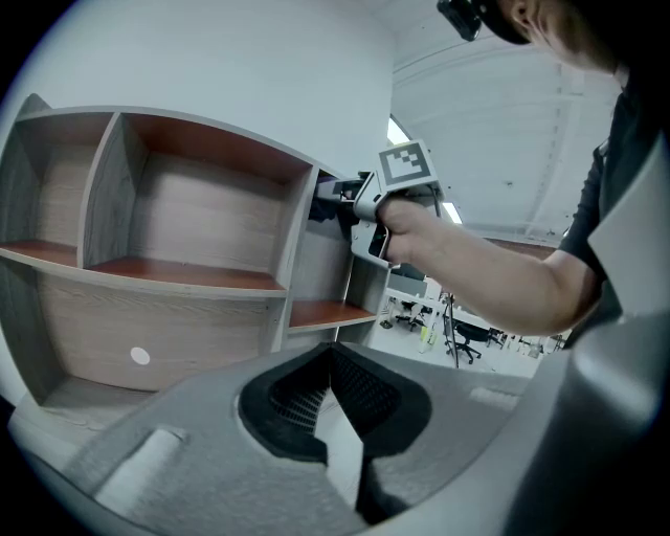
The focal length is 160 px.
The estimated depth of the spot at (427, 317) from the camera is 281.3 cm.
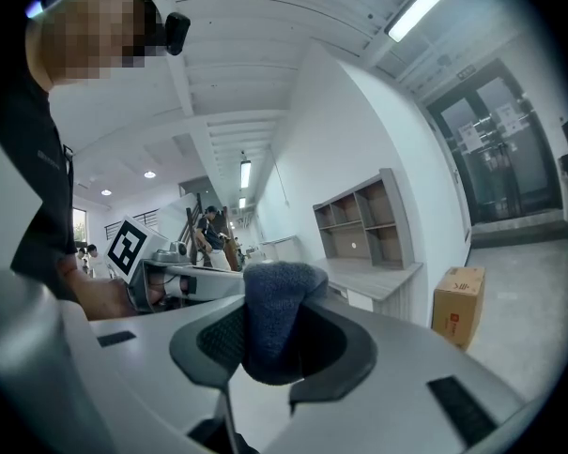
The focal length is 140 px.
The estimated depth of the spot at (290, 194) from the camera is 233.7 cm.
